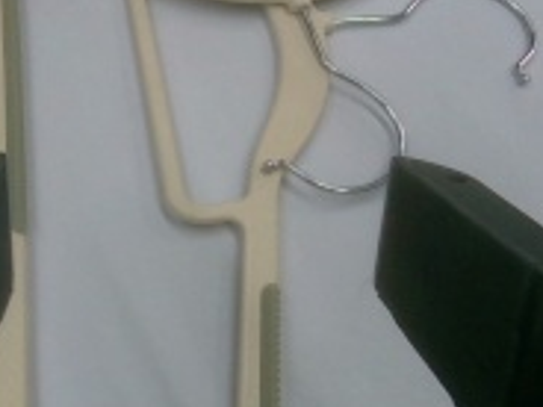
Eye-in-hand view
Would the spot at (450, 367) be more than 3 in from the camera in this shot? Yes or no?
Yes.
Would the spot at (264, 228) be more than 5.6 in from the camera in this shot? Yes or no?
Yes.
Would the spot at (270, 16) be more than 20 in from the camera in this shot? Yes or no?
No.
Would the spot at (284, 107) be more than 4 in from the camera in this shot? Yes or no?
Yes.
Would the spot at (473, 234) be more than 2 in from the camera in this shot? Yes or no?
Yes.
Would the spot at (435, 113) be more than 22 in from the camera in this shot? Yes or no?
No.
